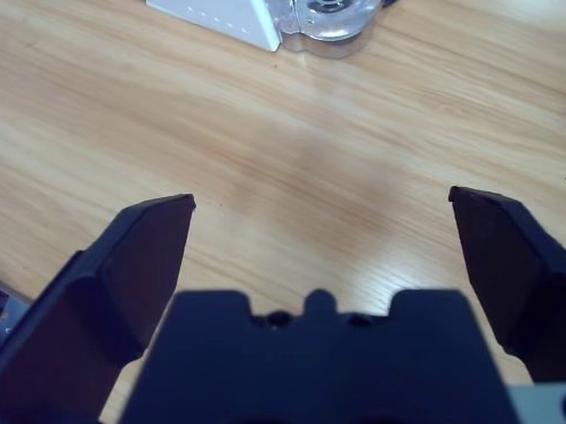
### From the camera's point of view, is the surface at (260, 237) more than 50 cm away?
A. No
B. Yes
A

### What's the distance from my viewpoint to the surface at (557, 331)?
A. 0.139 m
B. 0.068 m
B

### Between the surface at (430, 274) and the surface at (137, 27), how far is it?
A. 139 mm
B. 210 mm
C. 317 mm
C

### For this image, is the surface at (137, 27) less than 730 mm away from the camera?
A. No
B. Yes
B

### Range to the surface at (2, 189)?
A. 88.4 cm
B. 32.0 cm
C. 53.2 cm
B

